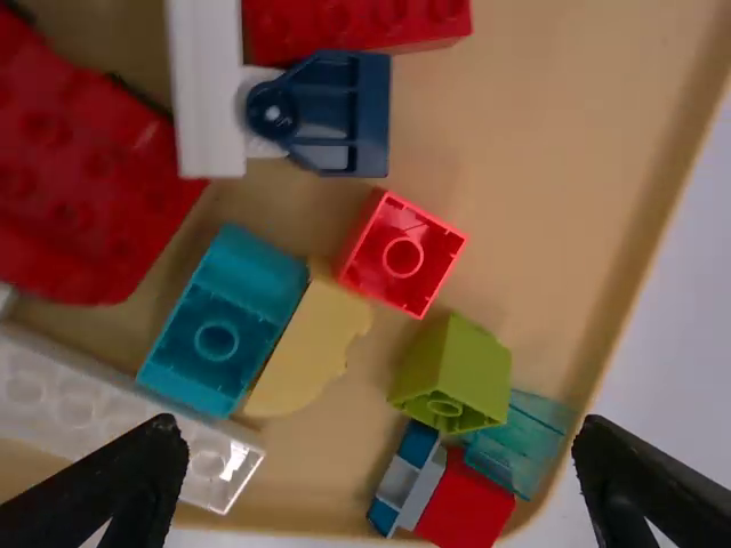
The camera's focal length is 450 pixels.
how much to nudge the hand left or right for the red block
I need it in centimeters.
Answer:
1 cm to the right
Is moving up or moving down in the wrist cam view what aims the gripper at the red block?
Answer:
Up
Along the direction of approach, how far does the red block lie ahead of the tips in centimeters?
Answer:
7 cm
